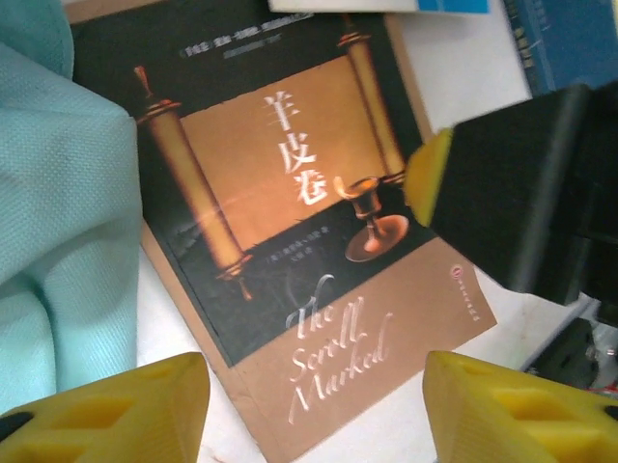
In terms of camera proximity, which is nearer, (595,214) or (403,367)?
(595,214)

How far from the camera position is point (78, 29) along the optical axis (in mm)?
124

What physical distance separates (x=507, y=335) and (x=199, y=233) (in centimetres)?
24.4

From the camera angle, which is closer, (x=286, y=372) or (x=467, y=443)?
(x=467, y=443)

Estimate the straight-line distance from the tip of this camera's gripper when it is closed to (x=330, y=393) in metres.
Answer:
0.112

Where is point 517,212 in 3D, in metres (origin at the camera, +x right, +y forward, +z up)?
(0.060, 0.109, 0.005)

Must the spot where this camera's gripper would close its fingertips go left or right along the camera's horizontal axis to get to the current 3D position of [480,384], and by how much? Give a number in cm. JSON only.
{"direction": "right", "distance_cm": 3.1}

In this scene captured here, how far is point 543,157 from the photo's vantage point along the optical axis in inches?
4.11

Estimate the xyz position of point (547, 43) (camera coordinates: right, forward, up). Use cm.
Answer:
(15.6, 24.7, 12.2)

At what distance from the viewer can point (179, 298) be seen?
152 mm

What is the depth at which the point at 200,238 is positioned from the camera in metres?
0.150

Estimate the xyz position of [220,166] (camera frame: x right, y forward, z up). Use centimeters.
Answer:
(-3.5, 15.0, 2.5)

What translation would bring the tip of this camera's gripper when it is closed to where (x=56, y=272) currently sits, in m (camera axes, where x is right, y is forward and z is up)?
(-0.071, 0.010, 0.023)

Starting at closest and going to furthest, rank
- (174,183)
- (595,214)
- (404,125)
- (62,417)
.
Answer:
(62,417)
(595,214)
(174,183)
(404,125)

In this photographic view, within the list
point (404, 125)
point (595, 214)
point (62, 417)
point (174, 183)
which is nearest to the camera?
point (62, 417)

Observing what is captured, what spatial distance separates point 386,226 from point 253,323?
80 millimetres

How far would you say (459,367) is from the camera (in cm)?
7.9

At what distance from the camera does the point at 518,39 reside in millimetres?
240

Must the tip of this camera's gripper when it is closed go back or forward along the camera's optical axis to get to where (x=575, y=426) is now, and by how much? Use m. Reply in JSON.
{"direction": "back", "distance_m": 0.035}

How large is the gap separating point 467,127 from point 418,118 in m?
0.074

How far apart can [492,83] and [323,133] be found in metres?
0.137

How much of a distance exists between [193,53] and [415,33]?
0.405 feet

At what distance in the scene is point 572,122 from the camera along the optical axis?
102 mm

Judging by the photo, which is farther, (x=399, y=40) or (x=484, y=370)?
(x=399, y=40)

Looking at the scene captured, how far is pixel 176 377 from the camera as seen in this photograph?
77mm

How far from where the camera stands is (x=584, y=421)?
0.060 m
